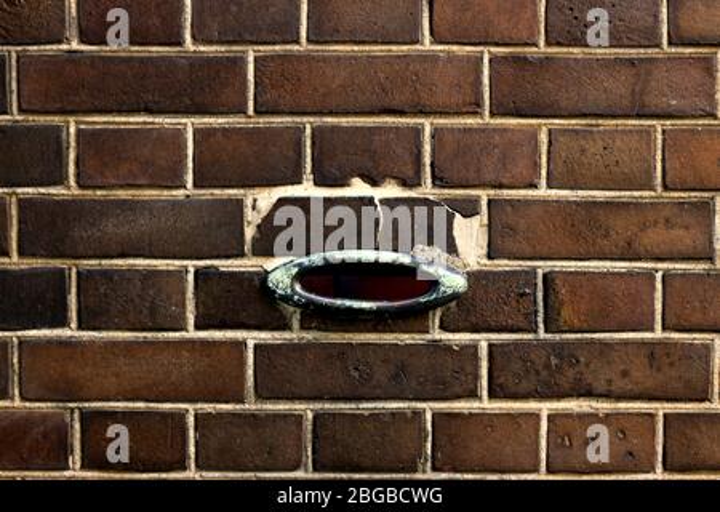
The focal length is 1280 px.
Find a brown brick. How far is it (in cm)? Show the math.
Location: (132, 84)
Edges: (20, 82), (245, 85)
Span in pixels = √((245 − 20)² + (85 − 82)²) = 225 px
True span ≈ 21.5 cm
Depth = focal length × true span / span in pixels = 1280 × 21.5 / 225 = 122.3 cm
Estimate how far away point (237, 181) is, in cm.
122.0
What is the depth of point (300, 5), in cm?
121.4
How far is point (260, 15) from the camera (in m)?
1.22
